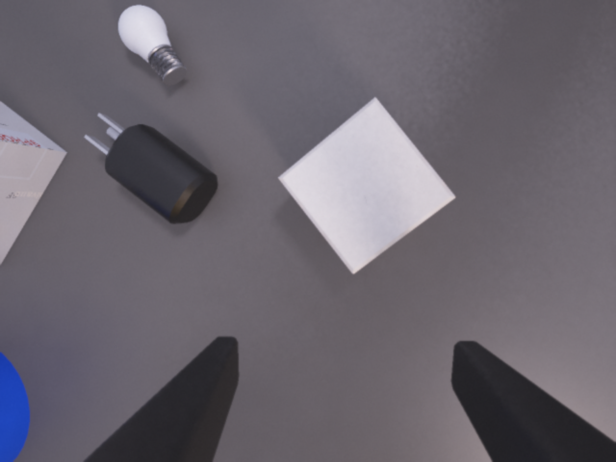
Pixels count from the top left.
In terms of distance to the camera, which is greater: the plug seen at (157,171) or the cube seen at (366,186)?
The plug
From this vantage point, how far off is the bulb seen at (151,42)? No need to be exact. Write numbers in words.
Twenty centimetres
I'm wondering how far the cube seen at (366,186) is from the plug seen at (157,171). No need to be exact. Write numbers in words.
Ten centimetres
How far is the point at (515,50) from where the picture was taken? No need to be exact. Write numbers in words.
Nineteen centimetres
